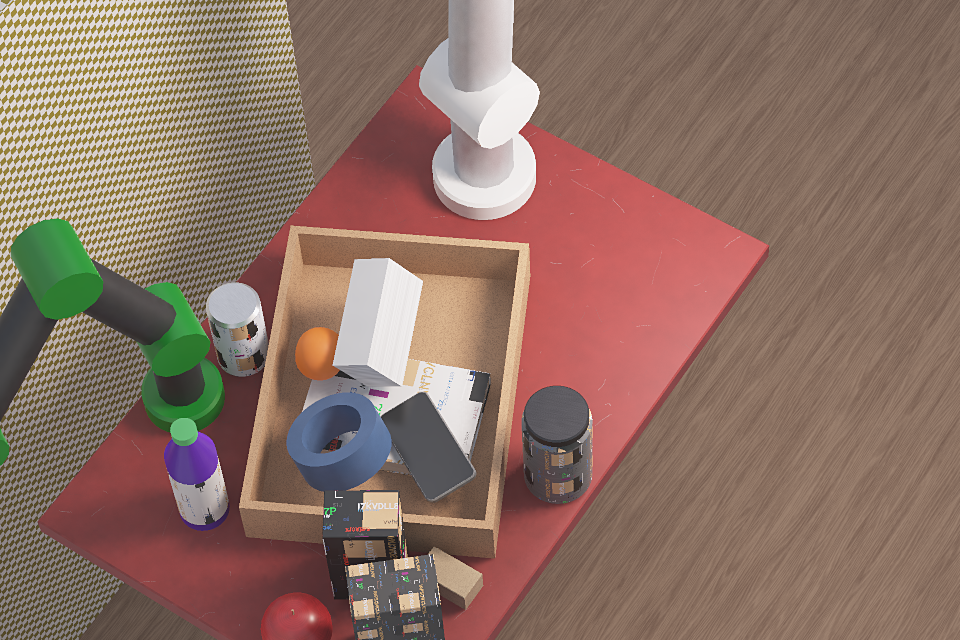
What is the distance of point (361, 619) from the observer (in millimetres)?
2914

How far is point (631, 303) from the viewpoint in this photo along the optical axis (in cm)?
331.4

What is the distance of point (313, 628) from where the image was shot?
301.8cm

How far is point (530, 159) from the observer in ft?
11.133

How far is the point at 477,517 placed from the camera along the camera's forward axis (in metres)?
3.159

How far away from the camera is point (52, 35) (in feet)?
10.284

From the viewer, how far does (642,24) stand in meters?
4.619

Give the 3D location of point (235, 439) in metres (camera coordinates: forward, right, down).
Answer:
(3.231, -0.299, 0.146)

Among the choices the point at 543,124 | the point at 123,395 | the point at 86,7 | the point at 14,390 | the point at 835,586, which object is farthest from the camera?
the point at 543,124

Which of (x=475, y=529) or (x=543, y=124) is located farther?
(x=543, y=124)

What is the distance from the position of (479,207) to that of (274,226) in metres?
0.656

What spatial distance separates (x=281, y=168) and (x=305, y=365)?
733mm

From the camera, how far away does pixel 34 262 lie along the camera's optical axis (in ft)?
9.477

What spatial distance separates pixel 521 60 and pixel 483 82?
55.53 inches

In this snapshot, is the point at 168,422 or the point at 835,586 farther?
the point at 835,586

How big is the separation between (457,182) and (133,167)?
0.436m

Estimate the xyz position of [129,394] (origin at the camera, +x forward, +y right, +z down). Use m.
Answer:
(3.781, -0.502, 0.107)
